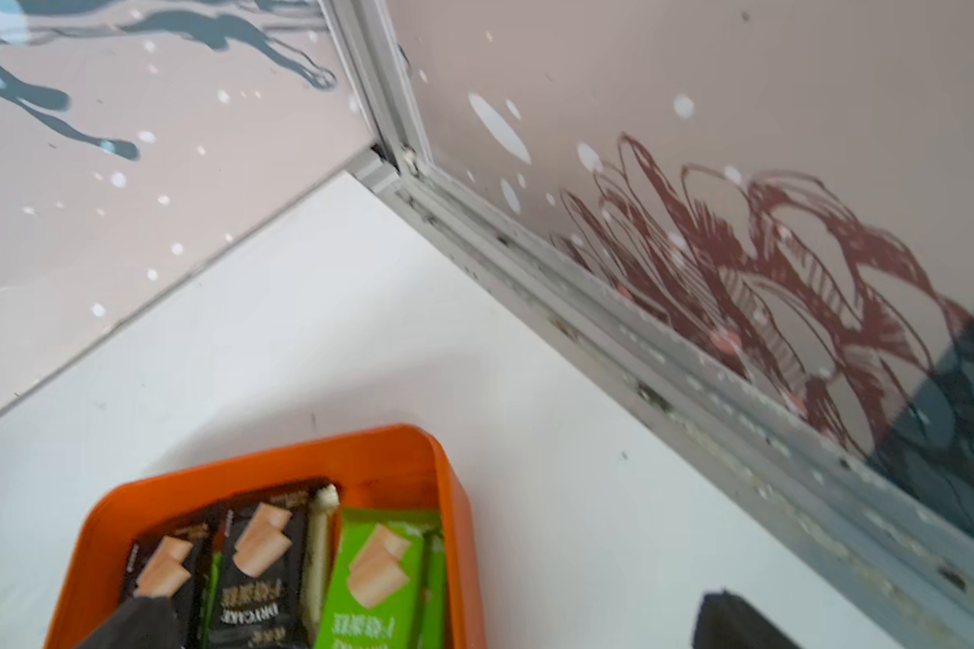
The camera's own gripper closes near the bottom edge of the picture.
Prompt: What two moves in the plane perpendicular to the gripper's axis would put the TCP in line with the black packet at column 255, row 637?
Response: left: 77 mm, down: 143 mm

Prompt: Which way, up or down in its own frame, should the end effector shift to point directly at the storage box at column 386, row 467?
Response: down

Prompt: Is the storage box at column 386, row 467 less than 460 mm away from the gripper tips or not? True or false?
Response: true

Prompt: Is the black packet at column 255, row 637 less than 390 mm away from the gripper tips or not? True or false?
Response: true

